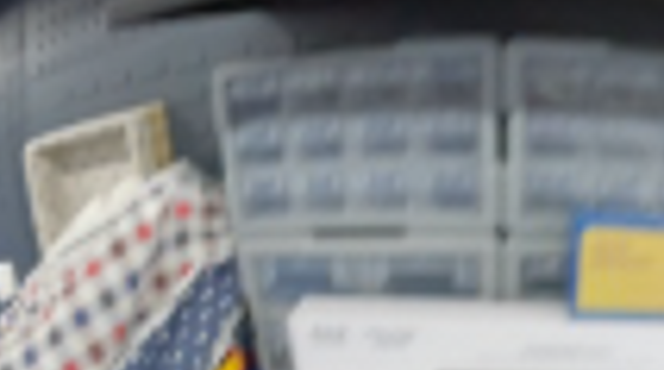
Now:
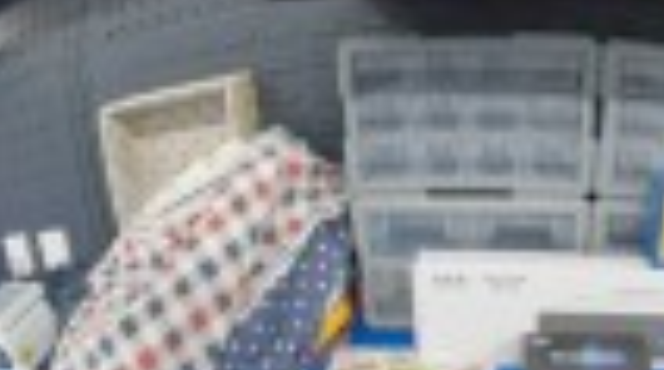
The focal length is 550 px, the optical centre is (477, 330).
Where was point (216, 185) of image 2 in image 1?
[108, 226]
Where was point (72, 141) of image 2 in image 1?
[14, 175]
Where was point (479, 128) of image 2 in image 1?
[365, 156]
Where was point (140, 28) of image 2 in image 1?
[68, 60]
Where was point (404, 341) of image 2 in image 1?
out of view
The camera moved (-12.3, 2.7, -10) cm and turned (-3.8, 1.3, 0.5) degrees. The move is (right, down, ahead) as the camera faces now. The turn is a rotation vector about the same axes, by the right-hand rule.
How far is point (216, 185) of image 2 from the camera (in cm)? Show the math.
In image 1: (108, 226)
Lens distortion: too large to triangulate
Depth by eye: about 59.0 cm
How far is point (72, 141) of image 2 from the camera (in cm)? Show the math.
In image 1: (14, 175)
Lens distortion: too large to triangulate
Depth by eye: about 74.9 cm
